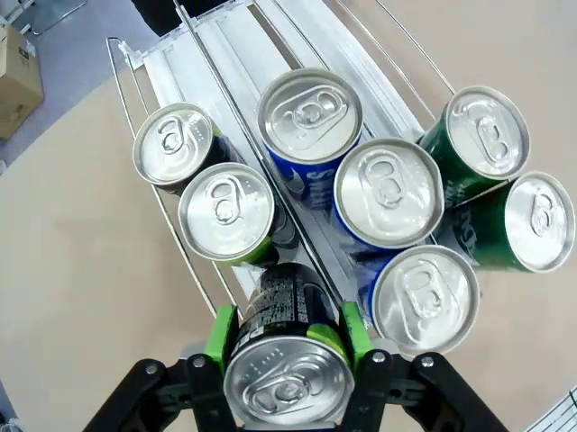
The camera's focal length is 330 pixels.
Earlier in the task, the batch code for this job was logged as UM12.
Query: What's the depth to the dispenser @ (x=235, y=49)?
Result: 31.0 cm
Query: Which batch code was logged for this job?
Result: The batch code logged was UM12.
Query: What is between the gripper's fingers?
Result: A dark drink can
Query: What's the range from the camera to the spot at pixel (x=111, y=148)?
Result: 31.7 cm
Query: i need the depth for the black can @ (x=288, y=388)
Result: 10.5 cm
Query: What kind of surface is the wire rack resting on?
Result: A beige tabletop
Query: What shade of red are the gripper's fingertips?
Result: They are bright green, not red
